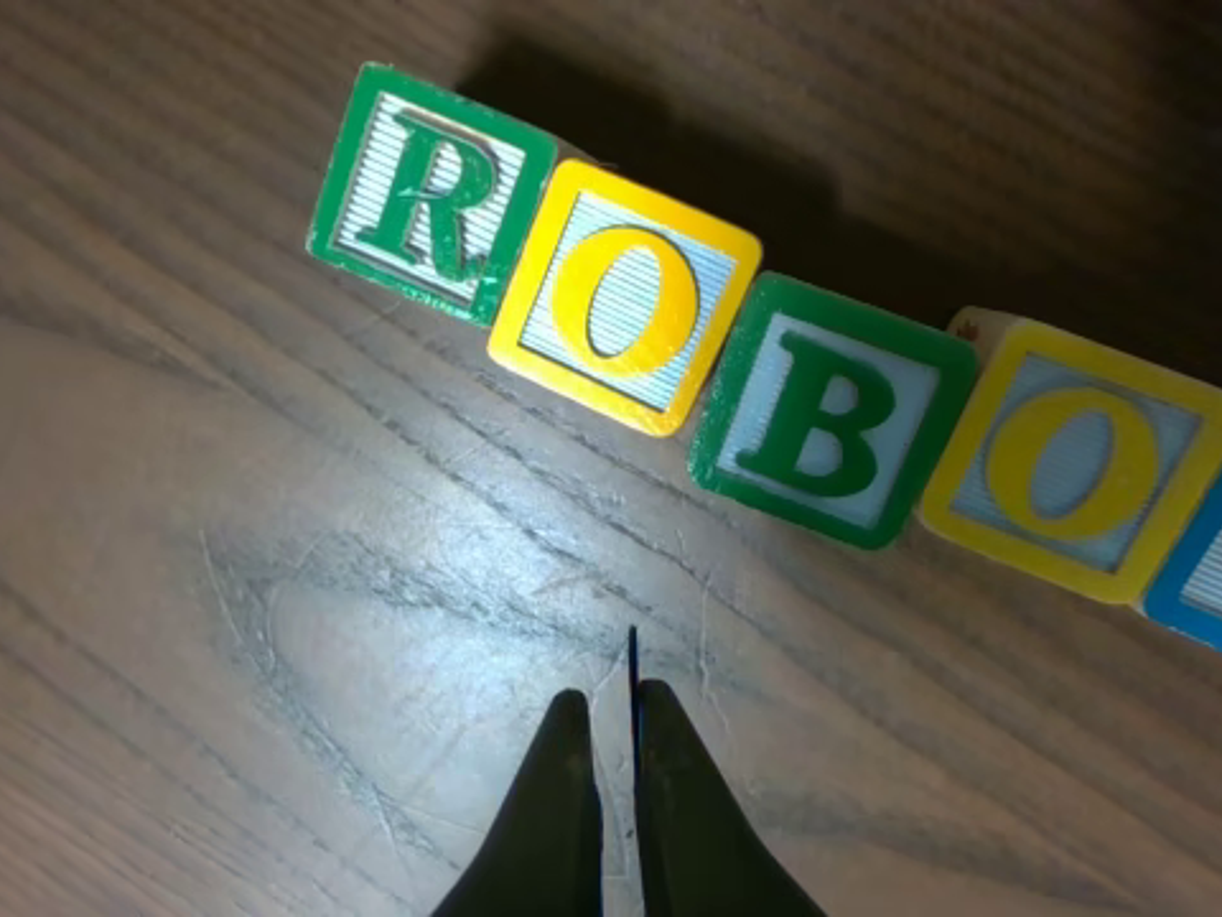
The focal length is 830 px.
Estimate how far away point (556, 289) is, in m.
0.111
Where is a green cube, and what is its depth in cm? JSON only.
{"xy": [843, 380], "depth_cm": 10.6}
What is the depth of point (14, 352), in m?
0.168
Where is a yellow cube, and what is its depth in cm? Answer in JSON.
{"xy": [635, 271], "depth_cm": 10.9}
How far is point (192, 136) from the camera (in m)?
0.150
